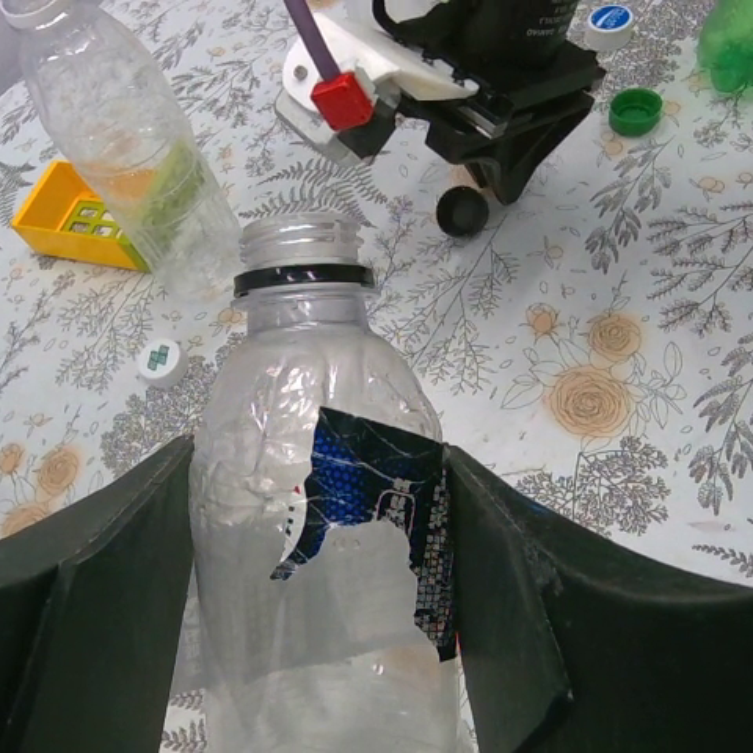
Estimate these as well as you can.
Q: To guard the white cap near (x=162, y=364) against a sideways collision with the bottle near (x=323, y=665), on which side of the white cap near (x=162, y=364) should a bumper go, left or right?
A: right
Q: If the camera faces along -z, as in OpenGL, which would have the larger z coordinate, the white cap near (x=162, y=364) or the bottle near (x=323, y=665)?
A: the bottle
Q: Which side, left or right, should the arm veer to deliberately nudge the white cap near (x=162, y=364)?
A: left
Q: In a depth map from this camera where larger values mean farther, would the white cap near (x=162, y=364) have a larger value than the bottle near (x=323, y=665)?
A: yes
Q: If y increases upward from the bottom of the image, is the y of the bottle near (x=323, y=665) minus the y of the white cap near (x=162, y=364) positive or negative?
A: negative
